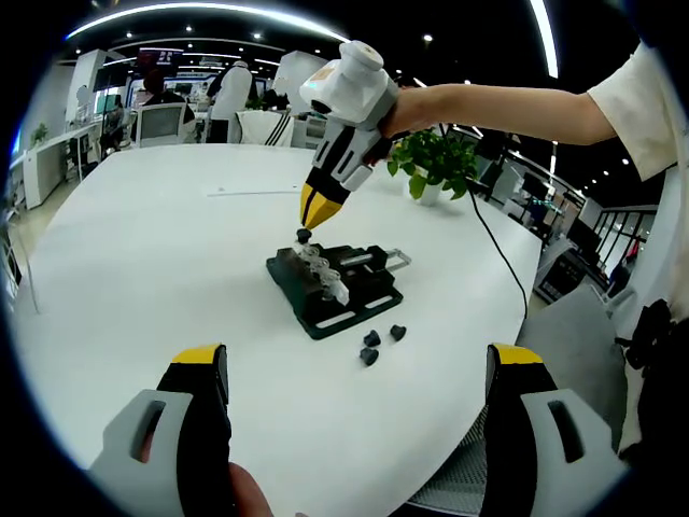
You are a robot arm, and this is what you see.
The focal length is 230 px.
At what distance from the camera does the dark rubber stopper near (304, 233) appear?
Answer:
It's about 26.8 cm away.
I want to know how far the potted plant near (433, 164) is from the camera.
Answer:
Roughly 70.3 cm from the viewpoint.
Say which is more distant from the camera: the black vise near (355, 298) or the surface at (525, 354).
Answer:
The black vise near (355, 298).
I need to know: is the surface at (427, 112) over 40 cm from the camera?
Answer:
no
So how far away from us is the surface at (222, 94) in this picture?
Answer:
Approximately 146.9 cm.
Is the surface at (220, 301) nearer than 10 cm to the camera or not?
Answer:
no
